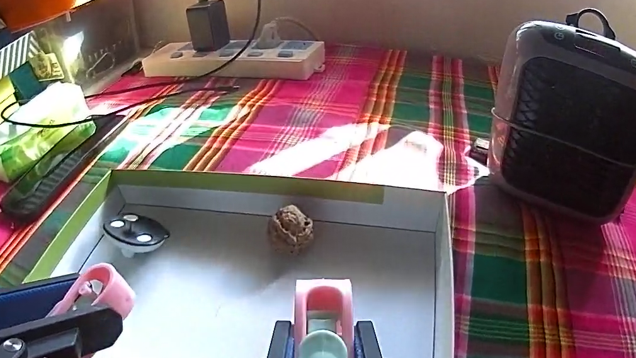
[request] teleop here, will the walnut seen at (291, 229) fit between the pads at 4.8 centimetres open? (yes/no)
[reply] yes
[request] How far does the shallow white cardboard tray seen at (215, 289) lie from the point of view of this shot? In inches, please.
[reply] 8.8 inches
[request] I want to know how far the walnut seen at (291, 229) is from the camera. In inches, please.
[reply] 8.7 inches
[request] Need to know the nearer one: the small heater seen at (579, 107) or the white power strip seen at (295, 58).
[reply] the small heater
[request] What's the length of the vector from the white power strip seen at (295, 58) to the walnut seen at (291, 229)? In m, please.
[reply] 0.277 metres
